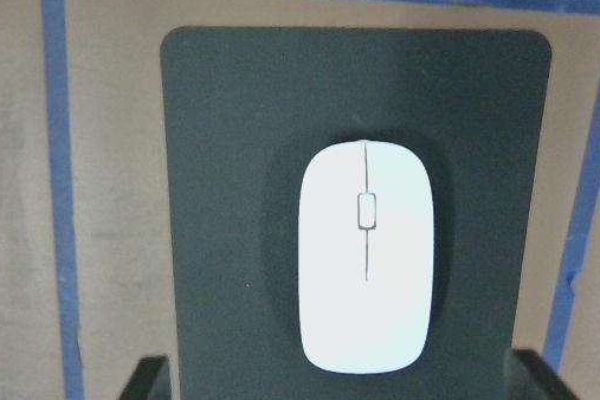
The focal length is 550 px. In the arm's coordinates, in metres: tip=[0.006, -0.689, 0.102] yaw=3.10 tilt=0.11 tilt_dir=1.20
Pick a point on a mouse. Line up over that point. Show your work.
Mouse: pixel (366, 198)
Going straight down, the gripper lands at: (328, 268)
Error right in the picture ≈ 0.016 m
Error up in the picture ≈ 0.032 m
Picture right, in the arm's axes = (cos(yaw), sin(yaw)) = (cos(3.10), sin(3.10)) = (-0.999, 0.042)
Picture up, in the arm's axes = (-sin(yaw), cos(yaw)) = (-0.042, -0.999)
Move = error right * picture right + error up * picture up = 0.016 * (-0.999, 0.042) + 0.032 * (-0.042, -0.999) = (-0.017, -0.031) m
Goal = tip + move = (0.006, -0.689) + (-0.017, -0.031) = (-0.011, -0.720) m
Distance to move = sqrt((-0.017)^2 + (-0.031)^2) = 0.035 m
Lined up to begin with (within 0.02 m)? 0.035 >= 0.02, so no
